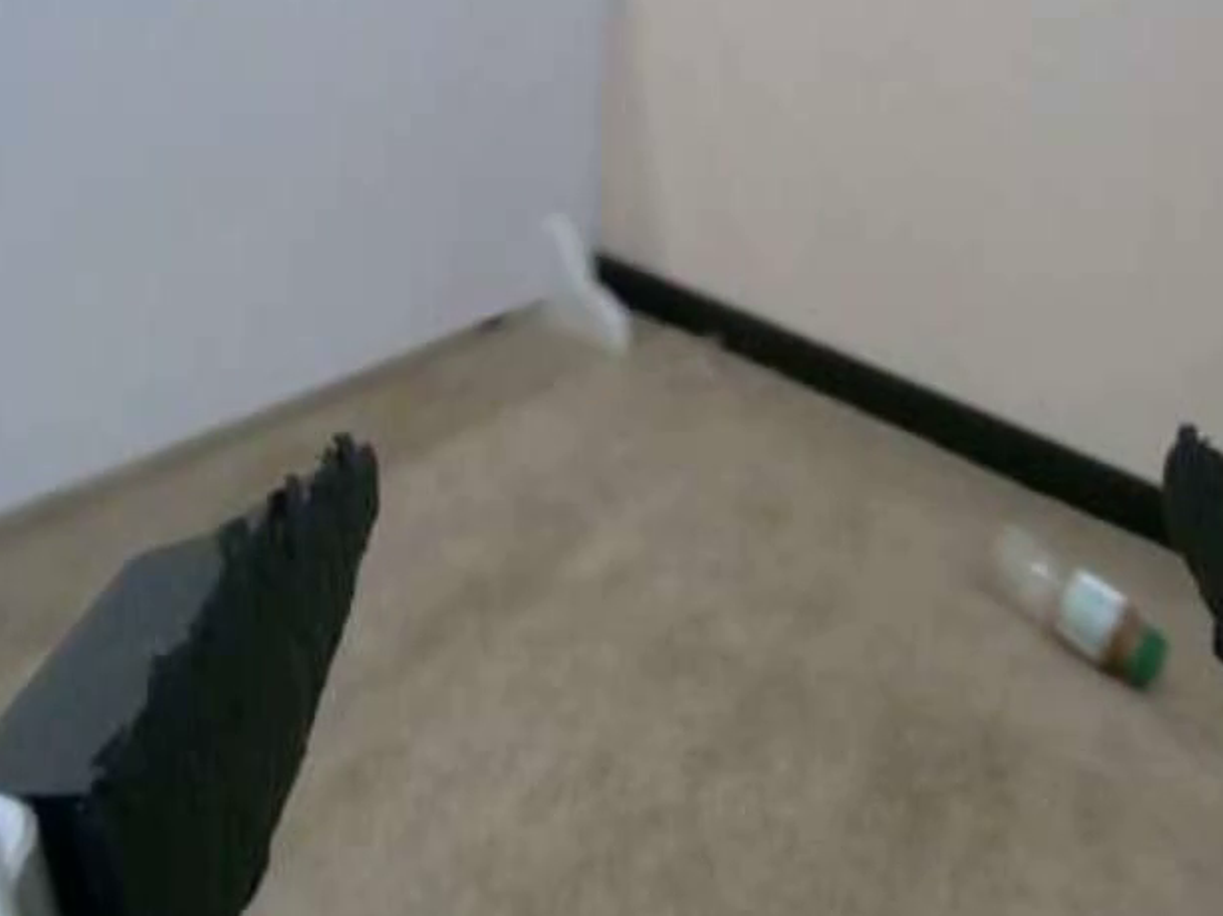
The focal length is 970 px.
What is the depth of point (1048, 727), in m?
0.797
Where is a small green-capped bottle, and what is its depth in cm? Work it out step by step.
Position in the image: (1084, 610)
Edge pixels: (991, 548), (1162, 667)
Apparent size = √((1162 − 991)² + (667 − 548)²) = 208 px
Real size ≈ 18.8 cm
Distance = focal length × real size ÷ apparent size = 970 × 18.8 ÷ 208 = 87.7 cm
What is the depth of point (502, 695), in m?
0.734
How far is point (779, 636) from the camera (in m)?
0.839
